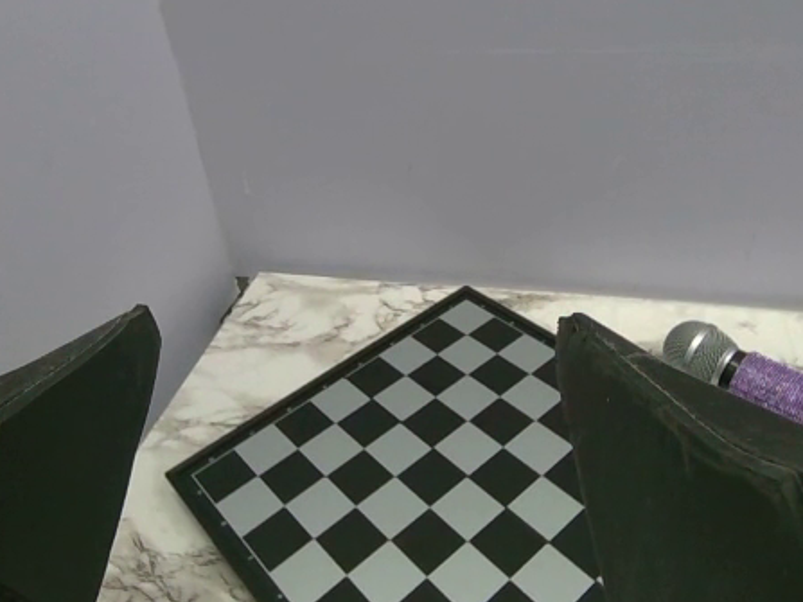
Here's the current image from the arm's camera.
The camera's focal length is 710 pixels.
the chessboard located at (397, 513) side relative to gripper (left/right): right
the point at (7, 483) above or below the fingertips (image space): below
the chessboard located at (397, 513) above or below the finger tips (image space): below
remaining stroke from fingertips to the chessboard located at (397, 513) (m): 0.082
